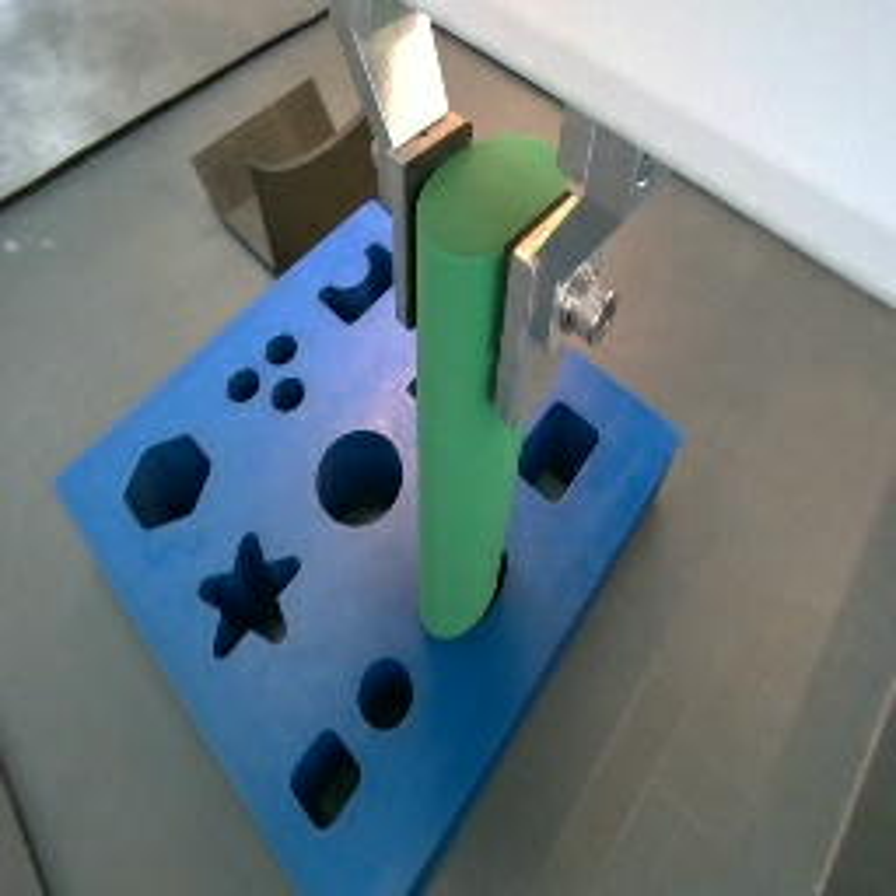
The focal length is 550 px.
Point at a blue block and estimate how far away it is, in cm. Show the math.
Location: (253, 519)
Edge pixels: (146, 404), (533, 693)
Apparent span = √((533 − 146)² + (693 − 404)²) = 483 px
True span ≈ 22.9 cm
Distance from the camera = focal length × true span ÷ apparent span = 550 × 22.9 ÷ 483 = 26.1 cm
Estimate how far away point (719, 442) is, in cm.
33.6
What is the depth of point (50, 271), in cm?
42.2
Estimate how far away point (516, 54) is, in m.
0.083
